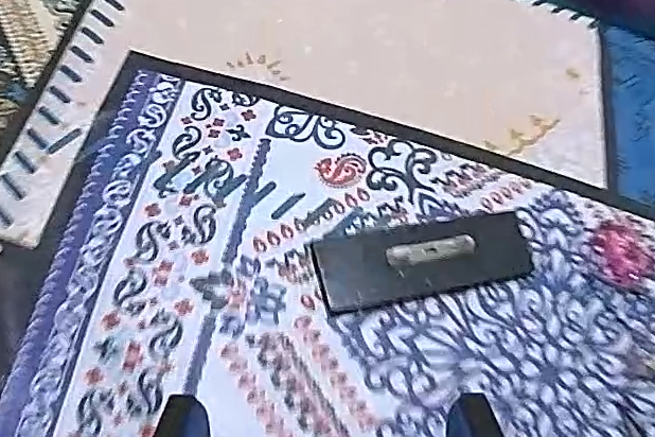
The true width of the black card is 24 mm.
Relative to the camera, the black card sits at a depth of 210 mm.
